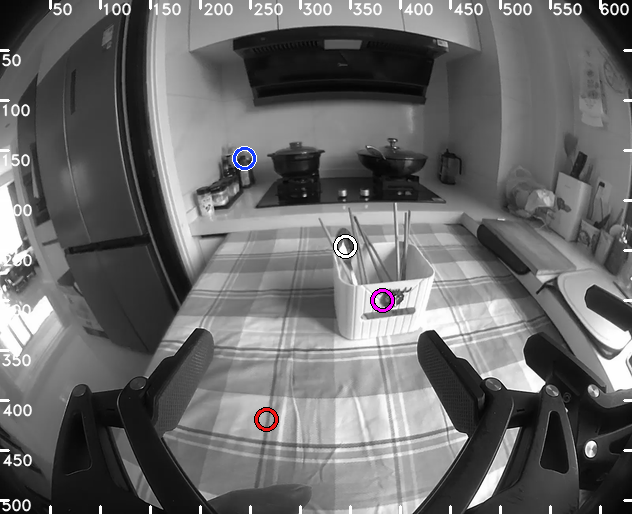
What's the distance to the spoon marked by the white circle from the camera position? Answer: 44.5 cm
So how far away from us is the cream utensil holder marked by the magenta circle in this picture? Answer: 37.2 cm
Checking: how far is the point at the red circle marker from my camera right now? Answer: 29.7 cm
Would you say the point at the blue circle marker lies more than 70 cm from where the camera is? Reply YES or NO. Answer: YES
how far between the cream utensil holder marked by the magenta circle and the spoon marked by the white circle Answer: 12.5 cm
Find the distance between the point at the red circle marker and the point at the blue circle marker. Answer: 118.2 cm
